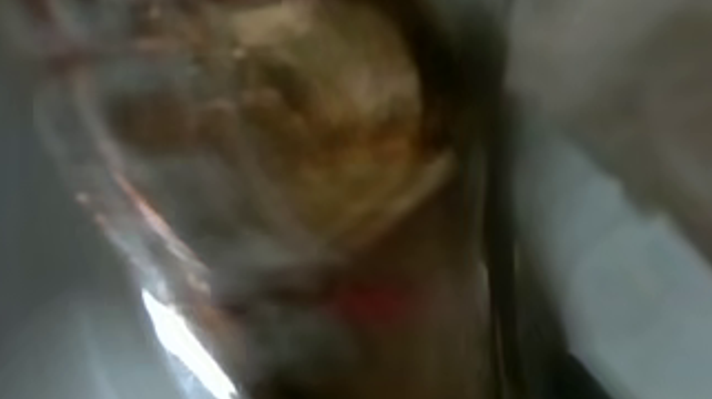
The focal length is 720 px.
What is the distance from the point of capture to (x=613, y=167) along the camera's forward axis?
3.51 inches

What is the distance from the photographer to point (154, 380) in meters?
0.112

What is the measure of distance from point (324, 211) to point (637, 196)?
40 millimetres

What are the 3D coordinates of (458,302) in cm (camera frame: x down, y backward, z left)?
(1.3, -9.1, -1.3)

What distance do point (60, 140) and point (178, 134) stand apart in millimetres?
17

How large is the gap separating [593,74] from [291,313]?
4.8 centimetres

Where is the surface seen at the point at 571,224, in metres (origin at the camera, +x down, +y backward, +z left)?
(0.003, -0.093, -0.029)

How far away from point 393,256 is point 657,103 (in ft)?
0.124

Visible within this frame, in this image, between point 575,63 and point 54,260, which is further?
point 54,260

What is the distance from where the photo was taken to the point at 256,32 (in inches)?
3.37

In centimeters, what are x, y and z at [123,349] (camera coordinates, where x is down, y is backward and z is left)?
(2.1, -11.1, 3.3)

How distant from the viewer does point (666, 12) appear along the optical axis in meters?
0.080

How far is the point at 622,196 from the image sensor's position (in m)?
0.090

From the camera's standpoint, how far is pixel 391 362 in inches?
3.56

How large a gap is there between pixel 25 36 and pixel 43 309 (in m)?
0.038

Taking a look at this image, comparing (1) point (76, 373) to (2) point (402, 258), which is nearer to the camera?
(2) point (402, 258)

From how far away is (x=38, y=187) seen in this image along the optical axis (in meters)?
0.102

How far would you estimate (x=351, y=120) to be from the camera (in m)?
0.086

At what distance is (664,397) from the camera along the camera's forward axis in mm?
98

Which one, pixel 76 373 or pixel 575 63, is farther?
pixel 76 373

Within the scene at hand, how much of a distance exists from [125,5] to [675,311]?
0.080 m
